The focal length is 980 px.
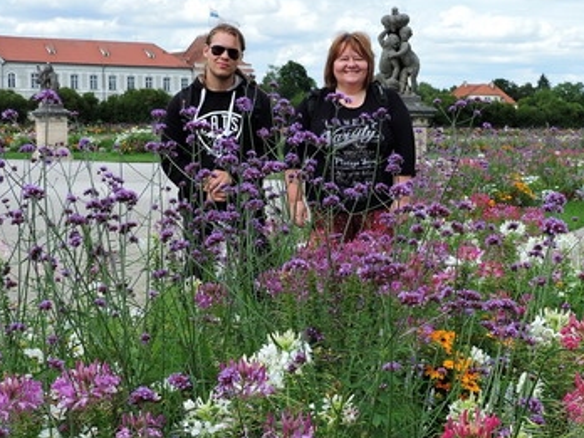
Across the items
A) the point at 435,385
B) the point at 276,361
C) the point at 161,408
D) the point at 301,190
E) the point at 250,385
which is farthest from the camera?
the point at 301,190

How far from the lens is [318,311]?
360 cm

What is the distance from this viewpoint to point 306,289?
3.43 metres

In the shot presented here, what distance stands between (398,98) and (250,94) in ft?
2.69

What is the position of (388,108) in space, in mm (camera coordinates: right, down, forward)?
(531, -608, 5400)

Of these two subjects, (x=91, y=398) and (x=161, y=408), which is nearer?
(x=91, y=398)

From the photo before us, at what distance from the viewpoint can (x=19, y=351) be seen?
3.96m

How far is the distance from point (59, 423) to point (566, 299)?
3581 millimetres

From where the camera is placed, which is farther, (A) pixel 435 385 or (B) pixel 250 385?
(A) pixel 435 385

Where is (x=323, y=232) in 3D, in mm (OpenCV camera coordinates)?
(129, 56, 4070)

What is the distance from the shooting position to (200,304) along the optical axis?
3.69 m

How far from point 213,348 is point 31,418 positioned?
1.33 metres

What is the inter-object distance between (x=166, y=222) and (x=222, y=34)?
1397mm

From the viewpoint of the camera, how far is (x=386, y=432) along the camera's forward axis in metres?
2.48

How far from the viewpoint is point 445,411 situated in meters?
3.90

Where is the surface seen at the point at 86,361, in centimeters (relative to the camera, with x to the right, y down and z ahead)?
(-71, 49, 342)

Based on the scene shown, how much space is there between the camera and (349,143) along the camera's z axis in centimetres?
537

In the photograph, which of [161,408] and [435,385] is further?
[435,385]

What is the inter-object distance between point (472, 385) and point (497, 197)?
9083 millimetres

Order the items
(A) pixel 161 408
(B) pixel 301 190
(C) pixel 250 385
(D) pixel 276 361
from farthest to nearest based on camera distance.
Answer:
(B) pixel 301 190
(A) pixel 161 408
(D) pixel 276 361
(C) pixel 250 385

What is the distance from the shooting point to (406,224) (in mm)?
4793

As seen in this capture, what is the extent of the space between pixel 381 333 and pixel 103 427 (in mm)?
943

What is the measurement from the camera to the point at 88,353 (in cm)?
341
